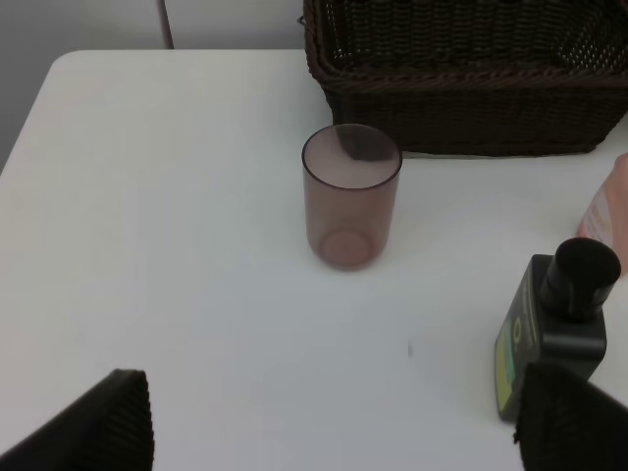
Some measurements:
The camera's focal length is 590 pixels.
**Quick sanity check: is the cup at [349, 195] closer than 40 centimeters to the end effector tips?**
Yep.

**How should I move, left or right, to get my gripper in line with the pump bottle at [558, 329]?**
Right.

**So how far away from us is the pump bottle at [558, 329] in this picture?**
Approx. 31.0 centimeters.

